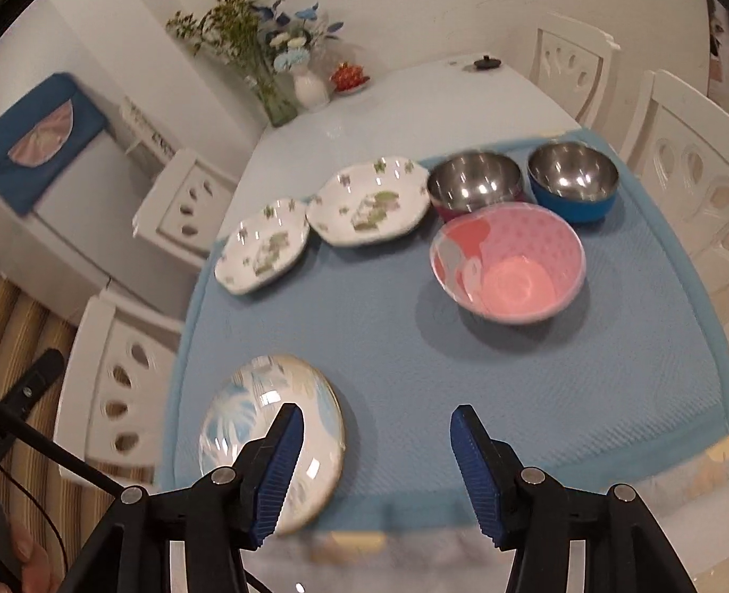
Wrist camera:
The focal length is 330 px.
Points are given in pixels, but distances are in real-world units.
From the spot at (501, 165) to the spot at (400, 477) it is 37 cm.
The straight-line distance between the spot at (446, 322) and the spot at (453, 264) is 6 cm.
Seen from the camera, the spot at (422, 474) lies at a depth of 26 cm.
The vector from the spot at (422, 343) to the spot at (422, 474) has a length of 13 cm.
